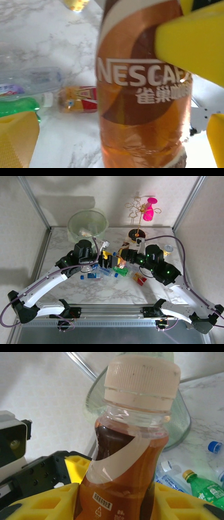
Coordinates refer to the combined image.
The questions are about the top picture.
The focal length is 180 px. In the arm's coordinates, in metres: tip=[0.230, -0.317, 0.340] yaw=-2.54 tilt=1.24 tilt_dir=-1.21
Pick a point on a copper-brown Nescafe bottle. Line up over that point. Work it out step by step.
Copper-brown Nescafe bottle: at (144, 71)
Going straight down, the gripper lands at: (122, 121)
Error right in the picture ≈ -0.006 m, ignoring height (the point only appears right of the landing spot because of the viewpoint)
Error up in the picture ≈ 0.015 m
Picture right, in the arm's axes = (cos(yaw), sin(yaw)) = (cos(-2.54), sin(-2.54)) = (-0.824, -0.566)
Picture up, in the arm's axes = (-sin(yaw), cos(yaw)) = (0.566, -0.824)
Move = error right × picture right + error up × picture up = -0.006 × (-0.824, -0.566) + 0.015 × (0.566, -0.824) = (0.013, -0.009) m
Target = tip + move = (0.230, -0.317) + (0.013, -0.009) = (0.243, -0.326) m
Distance to move = √(0.013² + (-0.009)²) = 0.016 m
Lined up before the move (within 0.02 m)? 0.016 < 0.02, so yes
